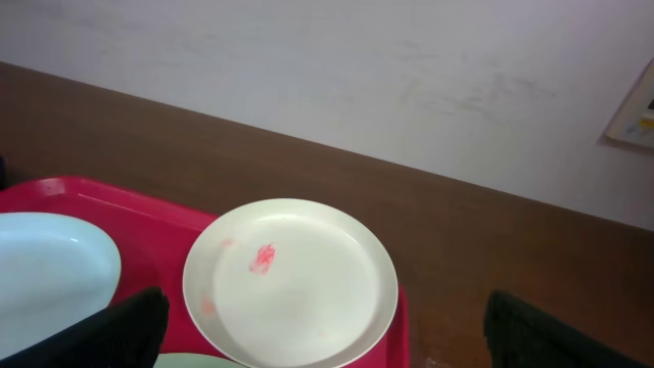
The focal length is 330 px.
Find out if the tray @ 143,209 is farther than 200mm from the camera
yes
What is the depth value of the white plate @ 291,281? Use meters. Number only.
0.308
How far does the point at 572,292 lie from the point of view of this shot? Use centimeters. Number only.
39.5
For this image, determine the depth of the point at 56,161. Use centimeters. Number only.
42.3
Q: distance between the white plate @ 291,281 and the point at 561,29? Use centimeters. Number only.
53.2
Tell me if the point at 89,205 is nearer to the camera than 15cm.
no
